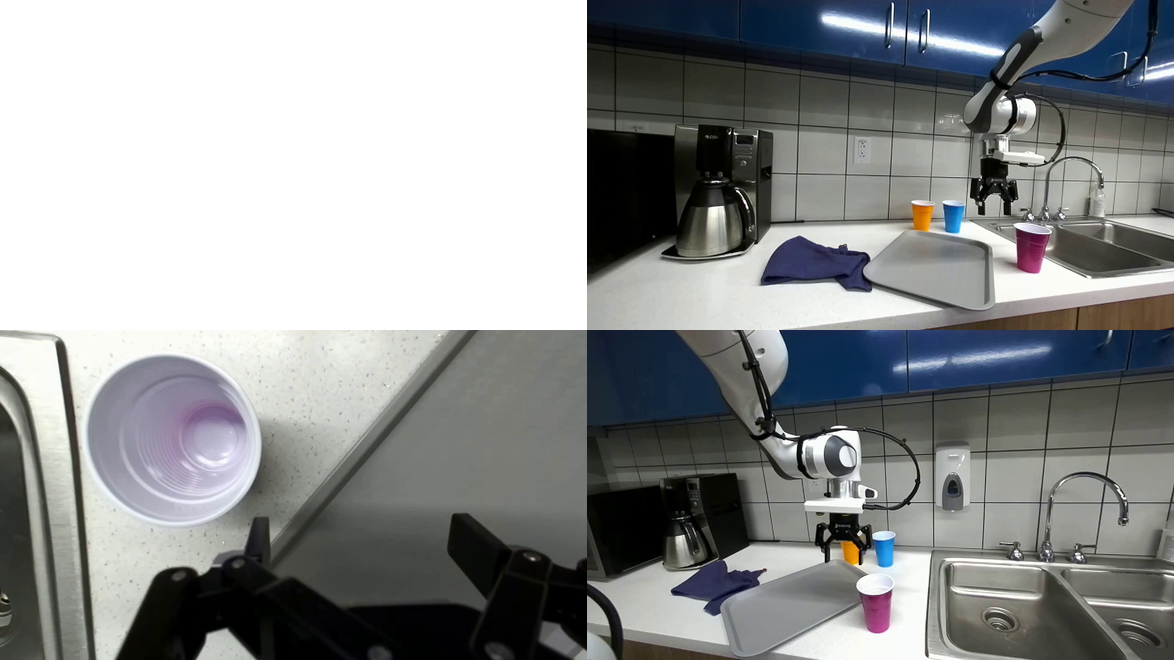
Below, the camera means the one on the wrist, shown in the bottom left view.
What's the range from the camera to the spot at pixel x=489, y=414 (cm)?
30 centimeters.

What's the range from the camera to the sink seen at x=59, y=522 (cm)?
30 centimeters.

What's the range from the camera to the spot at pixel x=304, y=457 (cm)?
30 centimeters.

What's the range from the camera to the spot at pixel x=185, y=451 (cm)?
29 centimeters.

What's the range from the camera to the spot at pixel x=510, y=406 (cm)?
30 centimeters.

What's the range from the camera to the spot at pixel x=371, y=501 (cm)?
31 centimeters.

